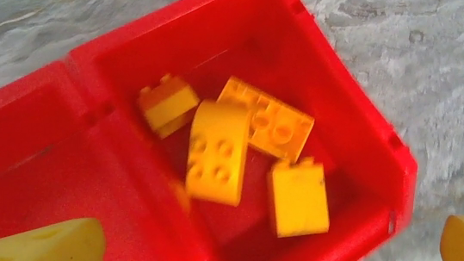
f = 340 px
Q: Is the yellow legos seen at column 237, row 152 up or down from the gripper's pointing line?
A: down
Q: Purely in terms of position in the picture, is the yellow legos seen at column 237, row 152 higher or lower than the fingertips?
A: higher
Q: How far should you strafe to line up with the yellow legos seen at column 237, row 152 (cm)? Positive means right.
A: -1.9
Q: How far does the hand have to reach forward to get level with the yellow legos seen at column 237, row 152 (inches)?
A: 3.9
